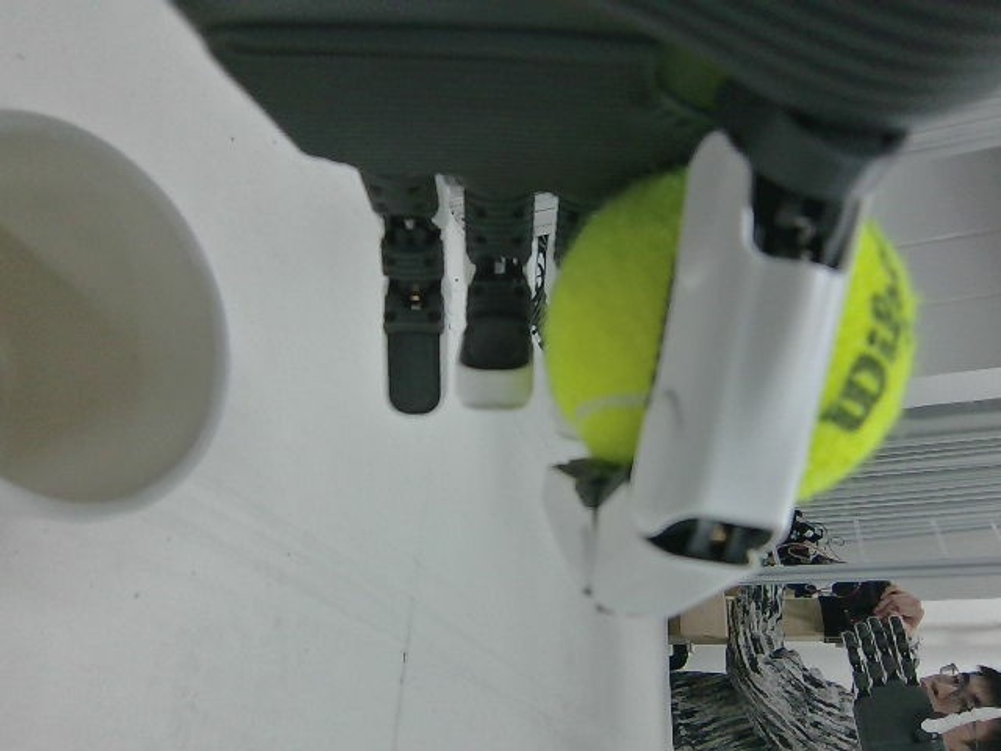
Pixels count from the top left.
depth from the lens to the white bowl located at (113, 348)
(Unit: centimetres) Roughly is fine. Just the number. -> 22
